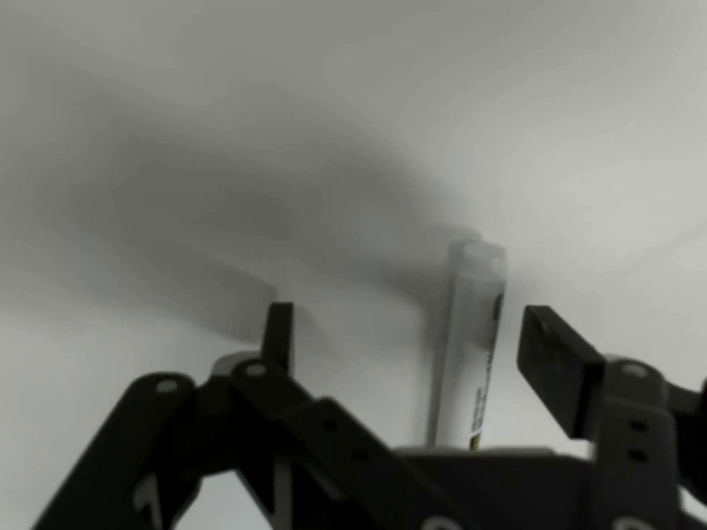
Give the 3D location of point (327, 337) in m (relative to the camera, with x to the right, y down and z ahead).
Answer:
(-0.009, 0.024, 0.181)

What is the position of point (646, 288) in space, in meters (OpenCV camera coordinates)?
(0.104, 0.009, 0.201)

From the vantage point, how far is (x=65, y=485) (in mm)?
83

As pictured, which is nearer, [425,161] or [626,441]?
[626,441]

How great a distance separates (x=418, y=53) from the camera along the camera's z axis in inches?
5.69

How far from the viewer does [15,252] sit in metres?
0.144

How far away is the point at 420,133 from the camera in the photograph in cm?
15.5

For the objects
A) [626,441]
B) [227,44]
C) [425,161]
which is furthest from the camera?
[425,161]

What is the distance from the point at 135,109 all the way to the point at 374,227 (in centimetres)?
7.5

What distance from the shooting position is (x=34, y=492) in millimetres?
183

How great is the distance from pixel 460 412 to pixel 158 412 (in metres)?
0.122

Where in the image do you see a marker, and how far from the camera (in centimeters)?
[470, 350], 18.5 centimeters

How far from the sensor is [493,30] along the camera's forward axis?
14.6cm

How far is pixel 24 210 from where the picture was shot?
0.456 ft

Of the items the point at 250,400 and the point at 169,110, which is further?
the point at 169,110

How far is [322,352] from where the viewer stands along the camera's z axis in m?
0.183

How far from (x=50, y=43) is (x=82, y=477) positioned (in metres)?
0.099

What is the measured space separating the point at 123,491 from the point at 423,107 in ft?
0.391
